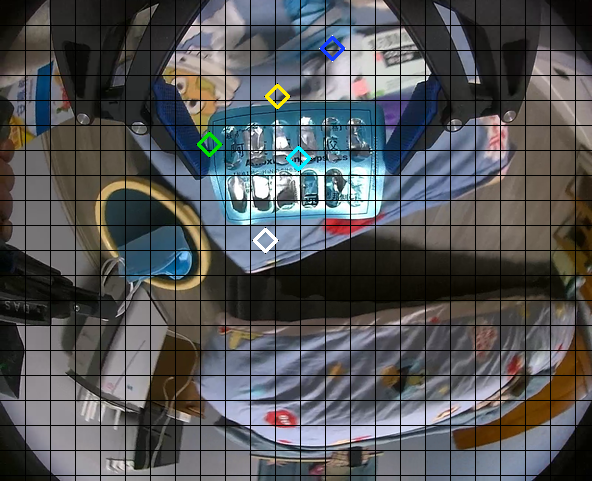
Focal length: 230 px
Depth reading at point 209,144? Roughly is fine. 11 centimetres
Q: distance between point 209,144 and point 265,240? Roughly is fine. 27 centimetres
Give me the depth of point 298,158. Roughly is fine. 11 centimetres
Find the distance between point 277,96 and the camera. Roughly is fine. 23 centimetres
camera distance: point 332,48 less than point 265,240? yes
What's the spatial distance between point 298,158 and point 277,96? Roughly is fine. 18 centimetres
